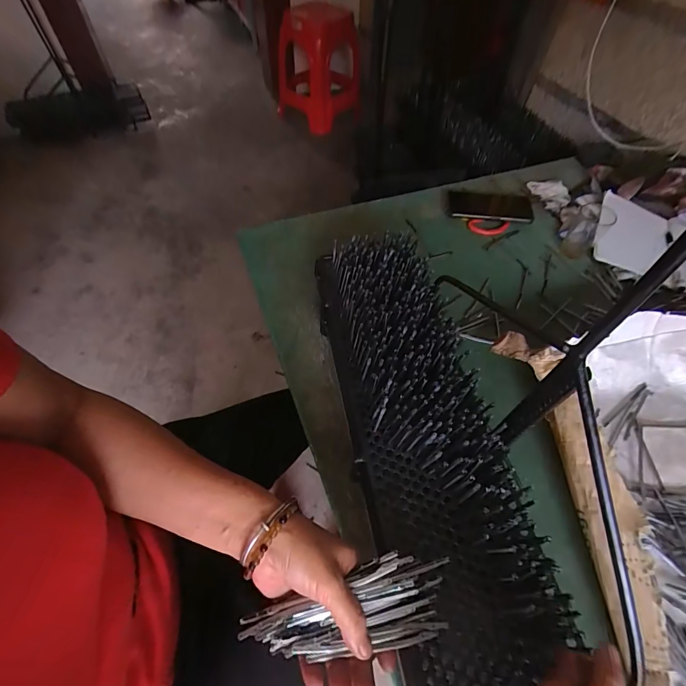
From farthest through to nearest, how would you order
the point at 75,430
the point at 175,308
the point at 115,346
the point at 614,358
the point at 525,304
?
the point at 175,308, the point at 115,346, the point at 525,304, the point at 614,358, the point at 75,430

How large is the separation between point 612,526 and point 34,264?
79.55 inches

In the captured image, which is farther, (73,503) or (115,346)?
(115,346)

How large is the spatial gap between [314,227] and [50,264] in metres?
1.457

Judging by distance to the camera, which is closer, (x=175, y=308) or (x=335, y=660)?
(x=335, y=660)

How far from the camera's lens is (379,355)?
397 mm

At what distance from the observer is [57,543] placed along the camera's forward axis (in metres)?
0.237

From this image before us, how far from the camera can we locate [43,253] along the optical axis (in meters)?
1.591

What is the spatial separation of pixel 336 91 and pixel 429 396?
8.600ft

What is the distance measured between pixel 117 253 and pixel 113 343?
607 mm

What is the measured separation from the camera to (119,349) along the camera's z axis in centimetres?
130.2

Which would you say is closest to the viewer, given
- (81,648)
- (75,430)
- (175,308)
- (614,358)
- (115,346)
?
(81,648)

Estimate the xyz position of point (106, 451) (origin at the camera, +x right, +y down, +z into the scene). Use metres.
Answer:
(-0.197, 0.091, 0.307)

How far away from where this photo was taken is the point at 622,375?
0.523 metres

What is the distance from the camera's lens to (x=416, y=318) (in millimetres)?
424

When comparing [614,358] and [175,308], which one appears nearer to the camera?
[614,358]

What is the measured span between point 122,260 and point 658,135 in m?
1.956

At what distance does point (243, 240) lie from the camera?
2.303ft

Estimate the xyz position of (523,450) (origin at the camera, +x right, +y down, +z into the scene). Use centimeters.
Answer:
(23.2, 13.8, 47.3)

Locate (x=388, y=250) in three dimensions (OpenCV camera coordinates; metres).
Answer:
(0.060, -0.122, 0.489)

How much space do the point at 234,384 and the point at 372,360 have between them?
921mm

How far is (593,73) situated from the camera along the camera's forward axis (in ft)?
3.191

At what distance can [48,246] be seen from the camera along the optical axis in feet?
5.246
